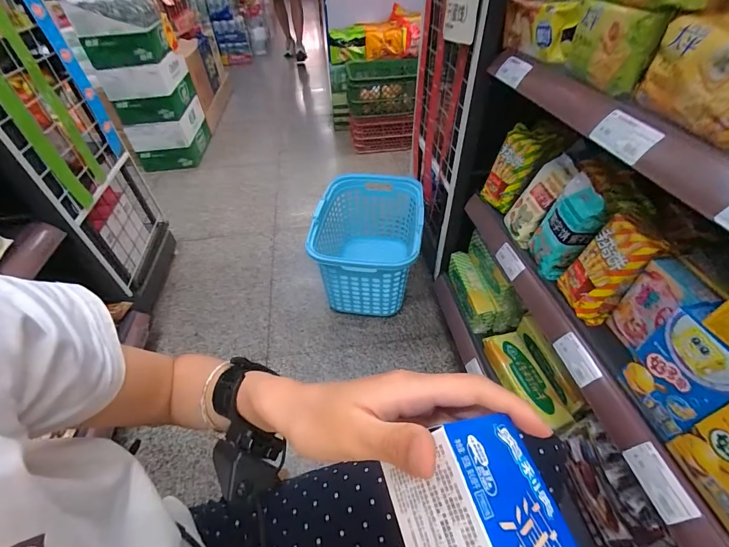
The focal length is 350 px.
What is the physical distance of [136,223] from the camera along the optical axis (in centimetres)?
109.1

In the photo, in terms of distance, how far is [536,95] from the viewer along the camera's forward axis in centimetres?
54.8

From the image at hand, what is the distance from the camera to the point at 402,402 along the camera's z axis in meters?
0.173

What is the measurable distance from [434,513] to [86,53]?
7.021ft

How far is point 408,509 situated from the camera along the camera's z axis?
0.521 feet

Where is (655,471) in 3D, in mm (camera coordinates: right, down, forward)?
(345, 234, 409)

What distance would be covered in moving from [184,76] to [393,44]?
44.55 inches

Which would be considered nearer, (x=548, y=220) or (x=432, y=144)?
(x=548, y=220)

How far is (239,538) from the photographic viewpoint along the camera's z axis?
346 mm

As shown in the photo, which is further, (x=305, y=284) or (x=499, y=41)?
(x=305, y=284)

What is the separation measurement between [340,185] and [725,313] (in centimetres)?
97.7

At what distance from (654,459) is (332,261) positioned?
2.251 ft

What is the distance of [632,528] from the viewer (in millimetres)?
478

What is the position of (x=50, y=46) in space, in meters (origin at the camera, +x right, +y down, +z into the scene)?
(-0.745, -0.539, 0.820)

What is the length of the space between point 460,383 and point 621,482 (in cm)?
50.6

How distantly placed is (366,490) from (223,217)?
4.575 ft

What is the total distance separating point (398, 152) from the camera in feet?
6.089

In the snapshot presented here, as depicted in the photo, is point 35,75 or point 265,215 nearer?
point 35,75

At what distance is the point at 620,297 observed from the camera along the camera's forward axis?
0.501 meters

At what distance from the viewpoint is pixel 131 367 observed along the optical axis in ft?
0.984

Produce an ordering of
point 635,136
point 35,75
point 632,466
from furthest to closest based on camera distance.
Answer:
1. point 35,75
2. point 632,466
3. point 635,136

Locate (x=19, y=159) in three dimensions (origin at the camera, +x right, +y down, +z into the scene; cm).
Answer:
(-67.6, -22.3, 67.8)

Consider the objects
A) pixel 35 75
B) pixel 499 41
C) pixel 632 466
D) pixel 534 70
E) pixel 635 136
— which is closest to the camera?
pixel 635 136
